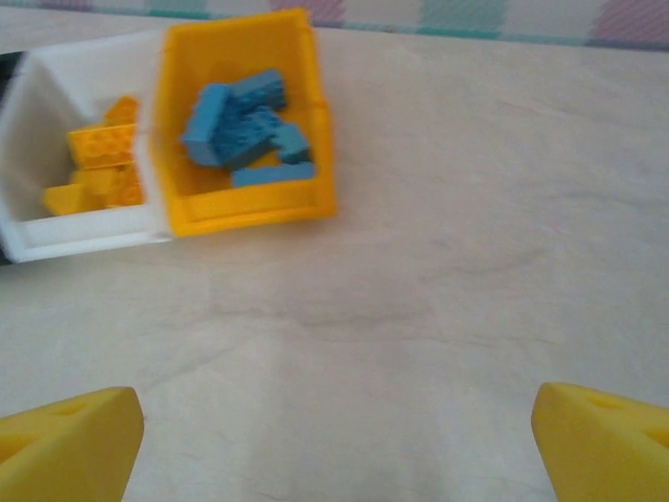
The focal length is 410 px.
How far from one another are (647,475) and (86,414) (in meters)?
0.10

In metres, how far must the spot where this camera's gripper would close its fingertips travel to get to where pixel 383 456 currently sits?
0.17

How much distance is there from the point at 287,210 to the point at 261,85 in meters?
0.14

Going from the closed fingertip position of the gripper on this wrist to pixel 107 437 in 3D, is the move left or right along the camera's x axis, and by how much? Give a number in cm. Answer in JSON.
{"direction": "left", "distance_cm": 4.6}

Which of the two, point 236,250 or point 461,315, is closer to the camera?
point 461,315

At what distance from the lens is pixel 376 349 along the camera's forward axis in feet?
0.89

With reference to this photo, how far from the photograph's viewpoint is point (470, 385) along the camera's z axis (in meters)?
0.25

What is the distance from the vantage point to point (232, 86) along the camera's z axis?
1.195 ft

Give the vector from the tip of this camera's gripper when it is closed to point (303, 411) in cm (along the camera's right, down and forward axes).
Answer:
(-1.8, 6.4, 16.3)

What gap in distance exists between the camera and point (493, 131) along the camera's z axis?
0.36 m

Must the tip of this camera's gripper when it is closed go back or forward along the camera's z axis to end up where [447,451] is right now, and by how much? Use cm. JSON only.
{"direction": "forward", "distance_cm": 14.5}

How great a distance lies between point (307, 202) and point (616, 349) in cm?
22.2

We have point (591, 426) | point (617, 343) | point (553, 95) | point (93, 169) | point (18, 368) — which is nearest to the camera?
point (591, 426)

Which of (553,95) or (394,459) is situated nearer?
(394,459)

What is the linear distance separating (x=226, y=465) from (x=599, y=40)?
510mm

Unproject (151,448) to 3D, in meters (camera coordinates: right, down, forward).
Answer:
(-0.111, 0.122, 0.253)

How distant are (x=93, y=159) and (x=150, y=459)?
247mm

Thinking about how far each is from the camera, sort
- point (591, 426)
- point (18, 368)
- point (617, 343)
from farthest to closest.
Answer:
point (18, 368) > point (617, 343) > point (591, 426)

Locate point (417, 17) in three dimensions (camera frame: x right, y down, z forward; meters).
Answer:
(0.096, -0.256, 0.444)

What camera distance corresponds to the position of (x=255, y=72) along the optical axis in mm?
375

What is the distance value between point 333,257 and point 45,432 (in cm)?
24.6

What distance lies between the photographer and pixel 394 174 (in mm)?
344

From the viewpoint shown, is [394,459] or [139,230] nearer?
[394,459]

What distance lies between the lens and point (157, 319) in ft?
0.97

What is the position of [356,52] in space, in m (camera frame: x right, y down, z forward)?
(0.029, -0.210, 0.430)

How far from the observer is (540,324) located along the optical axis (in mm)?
270

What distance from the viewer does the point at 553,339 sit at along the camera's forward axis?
0.866 feet
